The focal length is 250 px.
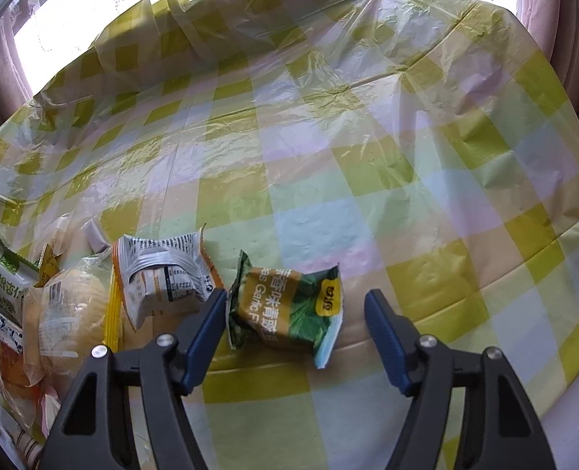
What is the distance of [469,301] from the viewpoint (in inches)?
4.32

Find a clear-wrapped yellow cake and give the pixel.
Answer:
(71, 316)

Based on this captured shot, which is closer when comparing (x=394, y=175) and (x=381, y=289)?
(x=381, y=289)

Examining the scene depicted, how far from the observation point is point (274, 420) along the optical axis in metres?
0.09

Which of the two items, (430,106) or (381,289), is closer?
(381,289)

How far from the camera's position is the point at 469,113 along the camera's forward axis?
168 millimetres

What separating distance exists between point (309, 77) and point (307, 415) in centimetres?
34.1

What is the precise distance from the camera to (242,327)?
4.41 inches

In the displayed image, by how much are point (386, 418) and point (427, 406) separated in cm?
6.1

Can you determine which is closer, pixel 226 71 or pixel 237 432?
pixel 237 432

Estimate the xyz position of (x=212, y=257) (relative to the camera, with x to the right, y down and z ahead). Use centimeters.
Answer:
(-4.9, 1.4, 14.8)

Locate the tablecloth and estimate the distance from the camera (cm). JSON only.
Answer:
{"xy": [374, 180], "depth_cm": 16.8}

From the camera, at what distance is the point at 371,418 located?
0.09 meters

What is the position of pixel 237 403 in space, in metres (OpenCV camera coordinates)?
(-0.027, 0.085, 0.100)

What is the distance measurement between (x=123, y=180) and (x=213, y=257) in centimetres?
16.1

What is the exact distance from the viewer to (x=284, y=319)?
0.341 feet

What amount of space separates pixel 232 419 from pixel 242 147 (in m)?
0.21

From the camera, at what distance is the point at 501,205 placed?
0.460 ft

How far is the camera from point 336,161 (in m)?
0.18
